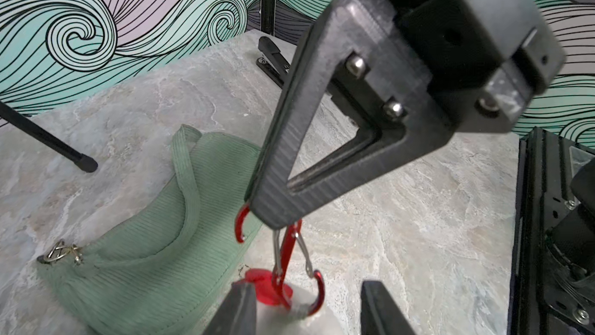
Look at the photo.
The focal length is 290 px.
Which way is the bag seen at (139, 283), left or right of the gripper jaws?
left
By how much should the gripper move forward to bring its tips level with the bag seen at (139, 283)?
around 14.0 centimeters
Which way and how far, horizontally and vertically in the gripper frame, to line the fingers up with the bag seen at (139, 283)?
17.5 centimeters left, then 18.0 centimeters down
